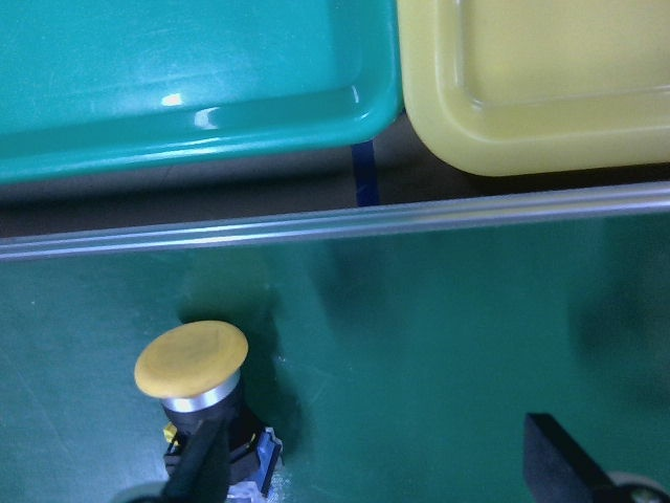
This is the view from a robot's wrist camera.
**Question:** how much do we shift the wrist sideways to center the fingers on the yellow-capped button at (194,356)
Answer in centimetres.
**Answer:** 6.3 centimetres to the left

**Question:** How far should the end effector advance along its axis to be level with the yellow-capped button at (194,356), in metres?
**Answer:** 0.016 metres

